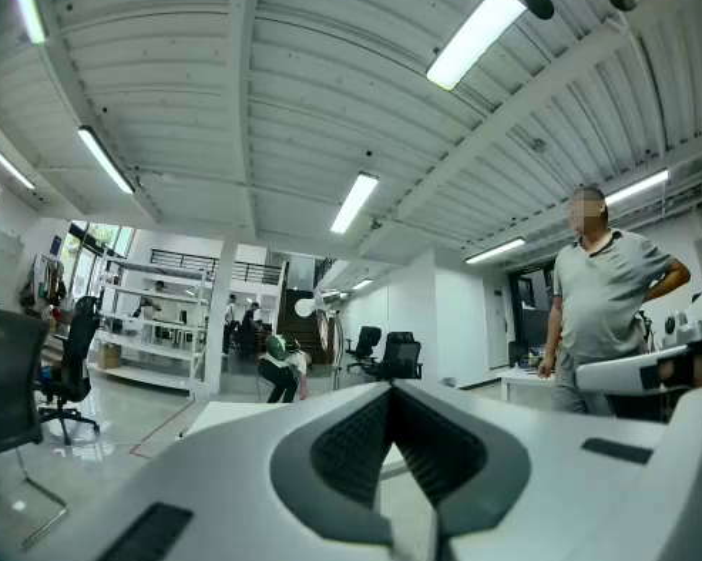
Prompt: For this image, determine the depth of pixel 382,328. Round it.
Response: approx. 5.4 m

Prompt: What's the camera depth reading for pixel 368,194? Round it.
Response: approx. 2.1 m

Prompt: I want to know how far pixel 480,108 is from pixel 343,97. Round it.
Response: approx. 1.2 m

